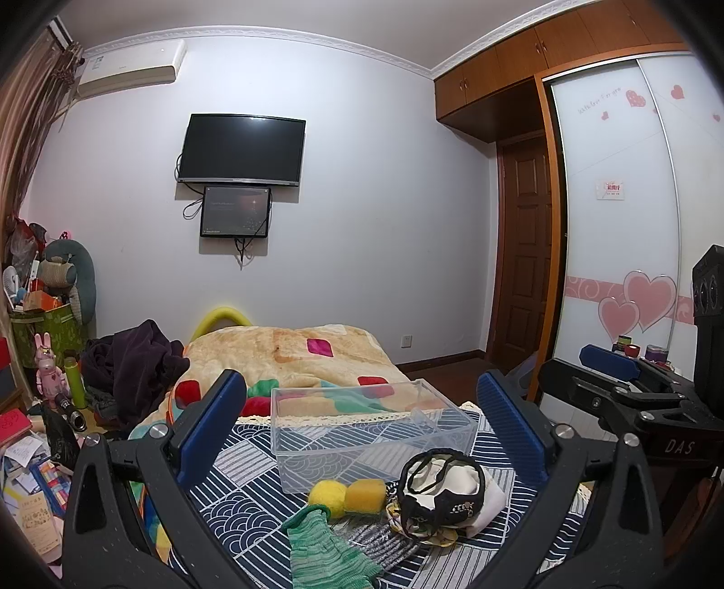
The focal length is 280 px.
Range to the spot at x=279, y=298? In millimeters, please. 1612 mm.
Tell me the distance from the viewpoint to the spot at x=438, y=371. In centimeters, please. 211.8 cm.
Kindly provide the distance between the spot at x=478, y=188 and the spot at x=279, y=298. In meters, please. 1.849 m.
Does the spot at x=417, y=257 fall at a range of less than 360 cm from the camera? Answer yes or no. Yes.
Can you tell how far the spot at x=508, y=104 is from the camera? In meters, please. 1.392 m.
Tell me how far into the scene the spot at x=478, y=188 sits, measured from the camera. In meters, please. 2.149 m.
